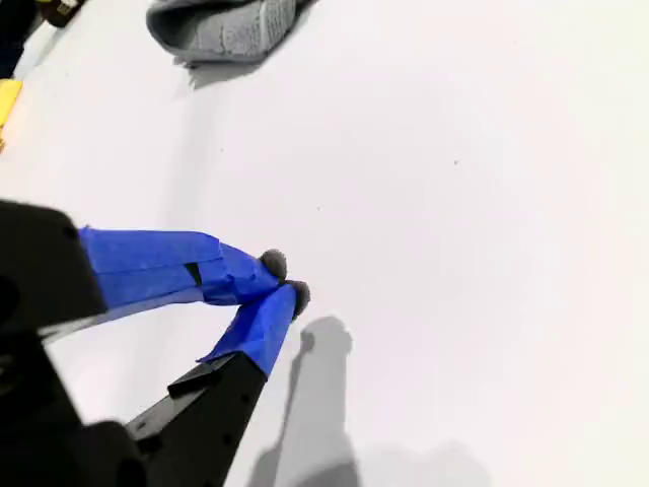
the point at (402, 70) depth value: 0.19m
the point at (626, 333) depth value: 0.11m
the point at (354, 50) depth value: 0.21m
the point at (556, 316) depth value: 0.12m
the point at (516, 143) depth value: 0.14m
